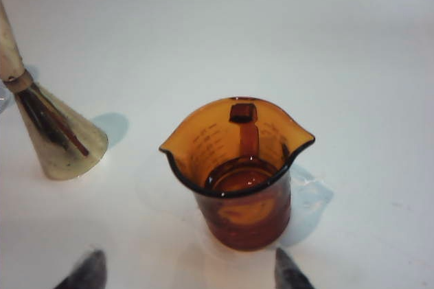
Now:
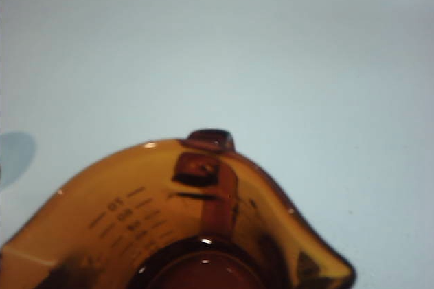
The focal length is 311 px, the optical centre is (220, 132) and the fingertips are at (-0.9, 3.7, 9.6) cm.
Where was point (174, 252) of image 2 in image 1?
[225, 169]
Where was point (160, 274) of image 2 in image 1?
[219, 181]
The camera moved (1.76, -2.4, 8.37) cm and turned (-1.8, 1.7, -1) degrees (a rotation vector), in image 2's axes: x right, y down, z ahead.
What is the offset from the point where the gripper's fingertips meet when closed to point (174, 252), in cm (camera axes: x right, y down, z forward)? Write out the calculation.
In image 1: (225, 169)
Lens distortion: small
Corrected for the turn = (225, 169) rotated by (1.8, -1.7, 1) degrees = (215, 159)
Shift in y = 159 - 252 = -93 px
Pixels from centre = 159 - 132 = 27 px
Depth = (focal length × move down - pixels from centre × move ahead) / shift = (311 × (-2.4) - 27 × 8.37) / (-93) = (-746.4 - 225.99) / (-93) = -972.39 / (-93) = 10.5 cm
Right of the camera = (x - centre x) × depth / focal length = (174 - 220) × 10.5 / 311 = -1.6 cm
Down from the camera = (y - centre y) × depth / focal length = (252 - 132) × 10.5 / 311 = 4.1 cm
Offset = (right, down, depth) - fingertips = (-1.6, 4.1, 10.5) - (-0.9, 3.7, 9.6) = (-0.7, 0.4, 0.9) cm
If I closed now, would that point be between the fingertips? maybe
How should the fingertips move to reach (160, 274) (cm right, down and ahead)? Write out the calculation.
In image 1: (219, 181)
Lens distortion: small
Corrected for the turn = (219, 181) rotated by (1.8, -1.7, 1) degrees = (209, 171)
Shift in y = 171 - 274 = -103 px
Pixels from centre = 171 - 132 = 39 px
Depth = (focal length × move down - pixels from centre × move ahead) / shift = (311 × (-2.4) - 39 × 8.37) / (-103) = (-746.4 - 326.43) / (-103) = -1072.83 / (-103) = 10.4 cm
Right of the camera = (x - centre x) × depth / focal length = (160 - 220) × 10.4 / 311 = -2.0 cm
Down from the camera = (y - centre y) × depth / focal length = (274 - 132) × 10.4 / 311 = 4.7 cm
Offset = (right, down, depth) - fingertips = (-2.0, 4.7, 10.4) - (-0.9, 3.7, 9.6) = (-1.1, 1.0, 0.8) cm
If I closed now, would that point be between the fingertips? maybe
